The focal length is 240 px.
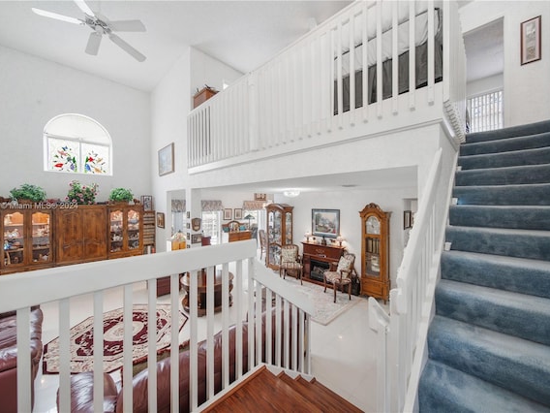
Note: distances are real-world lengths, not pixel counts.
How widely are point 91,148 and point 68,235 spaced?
213 centimetres

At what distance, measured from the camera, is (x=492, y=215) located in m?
2.02

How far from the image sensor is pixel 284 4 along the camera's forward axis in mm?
3863

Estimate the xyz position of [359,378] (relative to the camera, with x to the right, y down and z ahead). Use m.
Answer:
(1.05, 2.14, 3.00)

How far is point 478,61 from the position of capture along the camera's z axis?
5.07 metres

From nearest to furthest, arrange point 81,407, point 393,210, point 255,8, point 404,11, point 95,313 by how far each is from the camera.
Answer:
point 95,313
point 81,407
point 404,11
point 255,8
point 393,210

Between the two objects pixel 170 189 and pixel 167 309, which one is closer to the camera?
pixel 167 309

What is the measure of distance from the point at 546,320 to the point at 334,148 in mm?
1697

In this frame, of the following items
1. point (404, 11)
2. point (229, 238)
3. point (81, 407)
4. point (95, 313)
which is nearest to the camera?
point (95, 313)

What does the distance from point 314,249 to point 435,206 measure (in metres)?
4.38

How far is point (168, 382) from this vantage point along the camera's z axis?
139cm

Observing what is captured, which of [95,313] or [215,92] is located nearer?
[95,313]

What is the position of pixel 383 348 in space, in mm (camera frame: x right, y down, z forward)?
(516, 676, 1154)

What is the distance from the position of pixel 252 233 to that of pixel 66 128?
5.41m

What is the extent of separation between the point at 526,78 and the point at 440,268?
373 cm

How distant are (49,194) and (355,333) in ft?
22.0

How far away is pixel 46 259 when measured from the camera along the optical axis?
4.61m

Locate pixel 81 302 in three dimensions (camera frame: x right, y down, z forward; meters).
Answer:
(-3.91, 1.94, 4.59)

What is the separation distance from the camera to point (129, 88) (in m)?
6.00

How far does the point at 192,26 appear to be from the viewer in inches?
164

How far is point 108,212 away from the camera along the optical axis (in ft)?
17.3

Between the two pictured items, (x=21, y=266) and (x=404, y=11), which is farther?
(x=21, y=266)

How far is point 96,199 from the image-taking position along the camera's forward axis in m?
5.51
